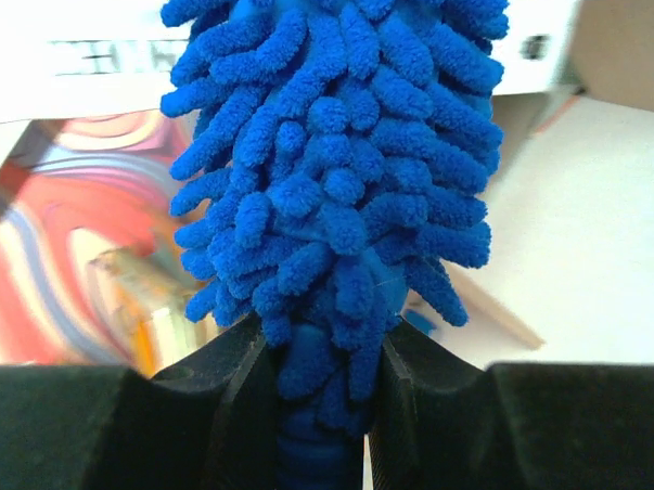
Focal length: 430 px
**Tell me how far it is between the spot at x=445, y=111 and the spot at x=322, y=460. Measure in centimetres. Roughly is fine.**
9

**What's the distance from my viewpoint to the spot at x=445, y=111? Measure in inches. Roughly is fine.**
4

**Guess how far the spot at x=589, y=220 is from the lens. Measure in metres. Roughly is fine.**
0.41

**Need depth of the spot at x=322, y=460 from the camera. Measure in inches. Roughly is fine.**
4

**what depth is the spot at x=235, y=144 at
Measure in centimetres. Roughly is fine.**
10

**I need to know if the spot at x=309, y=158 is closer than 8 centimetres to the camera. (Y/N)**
N

